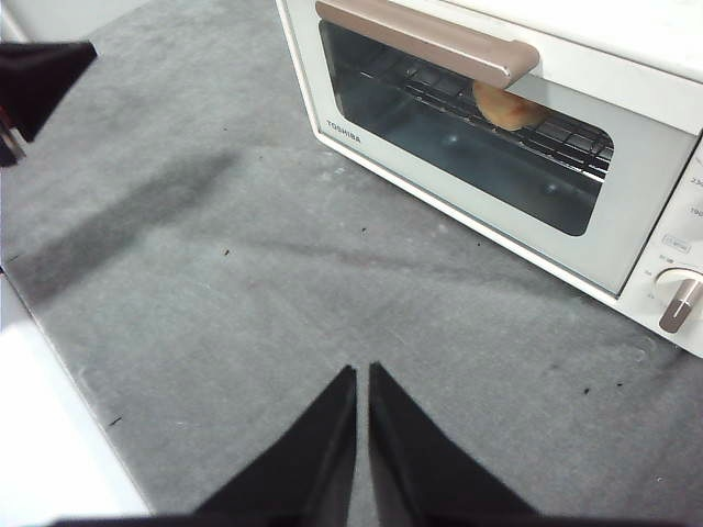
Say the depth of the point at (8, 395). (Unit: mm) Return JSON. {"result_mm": 389}
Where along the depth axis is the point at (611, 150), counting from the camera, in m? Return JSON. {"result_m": 0.261}
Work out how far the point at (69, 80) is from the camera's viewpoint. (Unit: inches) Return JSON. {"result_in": 13.8}
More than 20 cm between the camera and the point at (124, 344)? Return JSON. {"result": true}
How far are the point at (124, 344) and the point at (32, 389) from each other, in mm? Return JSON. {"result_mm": 75}
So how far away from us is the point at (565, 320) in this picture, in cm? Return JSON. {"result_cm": 36.1}
